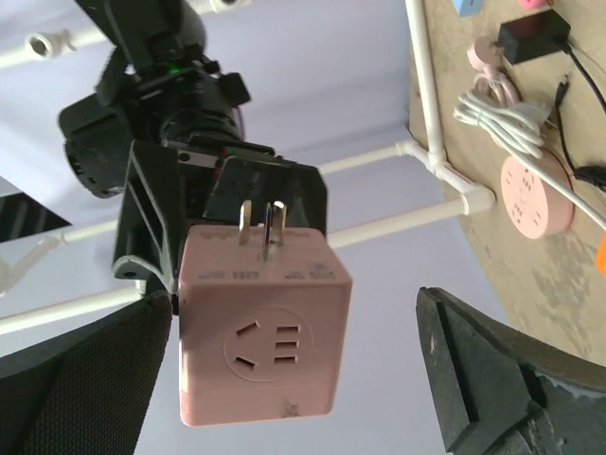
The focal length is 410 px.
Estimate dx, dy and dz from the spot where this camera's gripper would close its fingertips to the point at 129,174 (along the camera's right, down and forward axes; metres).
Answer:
(-0.083, -0.051, 0.053)

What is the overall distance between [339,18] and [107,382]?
83.0 centimetres

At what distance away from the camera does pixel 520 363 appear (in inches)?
3.16

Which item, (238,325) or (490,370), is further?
(238,325)

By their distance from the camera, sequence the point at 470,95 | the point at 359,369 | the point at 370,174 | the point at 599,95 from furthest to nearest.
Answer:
the point at 370,174 → the point at 359,369 → the point at 470,95 → the point at 599,95

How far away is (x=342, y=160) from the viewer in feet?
3.141

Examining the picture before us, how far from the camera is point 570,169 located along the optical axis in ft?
1.320

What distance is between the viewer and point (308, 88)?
908mm

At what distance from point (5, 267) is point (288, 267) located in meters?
0.941

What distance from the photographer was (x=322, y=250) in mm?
148

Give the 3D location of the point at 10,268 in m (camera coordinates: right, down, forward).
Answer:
(-0.611, 0.087, 0.872)

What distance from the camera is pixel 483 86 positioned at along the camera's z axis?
525 mm

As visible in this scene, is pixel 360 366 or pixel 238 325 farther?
pixel 360 366

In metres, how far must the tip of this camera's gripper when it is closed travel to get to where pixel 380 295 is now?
0.692

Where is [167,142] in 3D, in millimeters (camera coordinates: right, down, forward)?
(-86, -54, 264)

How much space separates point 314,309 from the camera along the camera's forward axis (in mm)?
129

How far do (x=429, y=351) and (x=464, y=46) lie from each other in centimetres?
55.4

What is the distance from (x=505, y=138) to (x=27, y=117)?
835 mm

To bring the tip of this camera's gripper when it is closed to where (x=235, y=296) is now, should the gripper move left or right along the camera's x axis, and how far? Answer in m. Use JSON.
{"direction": "left", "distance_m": 0.019}

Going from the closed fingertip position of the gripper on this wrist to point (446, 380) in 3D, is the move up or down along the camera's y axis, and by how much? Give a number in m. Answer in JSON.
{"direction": "down", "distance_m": 0.020}

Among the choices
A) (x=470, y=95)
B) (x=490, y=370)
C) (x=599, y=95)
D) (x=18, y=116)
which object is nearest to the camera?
(x=490, y=370)

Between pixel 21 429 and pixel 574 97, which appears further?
pixel 574 97

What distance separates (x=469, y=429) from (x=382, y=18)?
33.71 inches

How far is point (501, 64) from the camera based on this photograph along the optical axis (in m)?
0.476

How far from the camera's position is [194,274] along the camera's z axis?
5.02 inches

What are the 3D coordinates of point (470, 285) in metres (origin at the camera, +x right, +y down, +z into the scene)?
(0.329, 0.115, 0.783)
